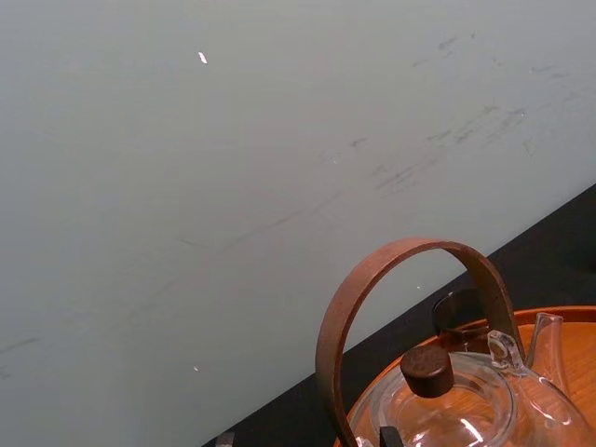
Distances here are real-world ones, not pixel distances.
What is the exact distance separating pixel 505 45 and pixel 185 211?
16.34 inches

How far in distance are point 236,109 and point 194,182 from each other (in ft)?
0.262

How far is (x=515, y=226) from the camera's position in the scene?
485mm

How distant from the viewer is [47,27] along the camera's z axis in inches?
11.72

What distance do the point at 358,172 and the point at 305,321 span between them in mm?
174

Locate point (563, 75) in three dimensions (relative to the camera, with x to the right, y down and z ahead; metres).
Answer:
(0.340, -0.191, 0.473)

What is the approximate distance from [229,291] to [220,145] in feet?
0.478

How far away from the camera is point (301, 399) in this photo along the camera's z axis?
1.261 ft

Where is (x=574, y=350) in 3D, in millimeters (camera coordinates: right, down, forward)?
(196, 91, 263)

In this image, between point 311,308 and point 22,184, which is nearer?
point 22,184

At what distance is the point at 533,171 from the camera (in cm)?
48.3

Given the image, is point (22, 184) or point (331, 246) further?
point (331, 246)

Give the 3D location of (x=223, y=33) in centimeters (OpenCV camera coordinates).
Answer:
(-7.1, -17.5, 33.6)

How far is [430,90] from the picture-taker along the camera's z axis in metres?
0.414

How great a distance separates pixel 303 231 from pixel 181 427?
0.802 feet

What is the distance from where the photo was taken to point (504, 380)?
178mm

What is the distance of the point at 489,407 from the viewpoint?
0.170m

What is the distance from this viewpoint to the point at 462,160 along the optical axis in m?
0.444

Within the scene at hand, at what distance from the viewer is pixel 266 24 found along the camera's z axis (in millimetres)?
346

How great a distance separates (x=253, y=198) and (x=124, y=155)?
0.124m
